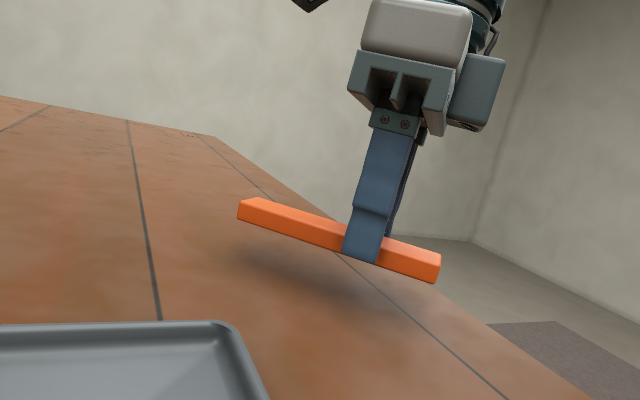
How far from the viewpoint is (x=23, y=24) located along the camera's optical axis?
242.0 cm

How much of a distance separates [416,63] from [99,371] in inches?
6.80

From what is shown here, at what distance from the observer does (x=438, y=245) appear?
413.4cm

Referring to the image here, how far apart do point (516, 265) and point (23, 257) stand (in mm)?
4490

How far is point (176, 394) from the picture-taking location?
12.9cm

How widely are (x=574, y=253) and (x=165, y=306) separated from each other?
13.848 feet

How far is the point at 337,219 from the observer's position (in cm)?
379.6

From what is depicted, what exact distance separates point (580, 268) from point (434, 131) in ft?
13.35

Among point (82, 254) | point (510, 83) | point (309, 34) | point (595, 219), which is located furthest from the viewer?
point (510, 83)

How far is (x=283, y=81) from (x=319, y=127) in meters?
0.50

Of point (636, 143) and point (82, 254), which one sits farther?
point (636, 143)

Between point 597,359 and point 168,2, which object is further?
point 168,2

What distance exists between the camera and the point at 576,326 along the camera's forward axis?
278.7 centimetres

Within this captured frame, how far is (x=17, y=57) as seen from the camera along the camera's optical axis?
2.45 metres

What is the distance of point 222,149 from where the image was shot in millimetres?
773

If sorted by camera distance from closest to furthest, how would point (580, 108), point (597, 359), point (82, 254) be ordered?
point (82, 254) → point (597, 359) → point (580, 108)

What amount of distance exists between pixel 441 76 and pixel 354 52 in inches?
135.35

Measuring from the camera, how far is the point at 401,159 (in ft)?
0.70

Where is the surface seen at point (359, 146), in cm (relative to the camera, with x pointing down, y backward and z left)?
(-48.9, -367.6, -36.1)

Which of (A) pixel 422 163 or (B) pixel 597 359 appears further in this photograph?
(A) pixel 422 163

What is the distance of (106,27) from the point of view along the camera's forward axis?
2602 mm

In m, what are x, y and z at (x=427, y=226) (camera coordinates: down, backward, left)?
(0.285, -4.324, -1.155)

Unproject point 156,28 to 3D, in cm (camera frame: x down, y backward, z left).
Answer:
(-116.1, -272.4, 110.7)
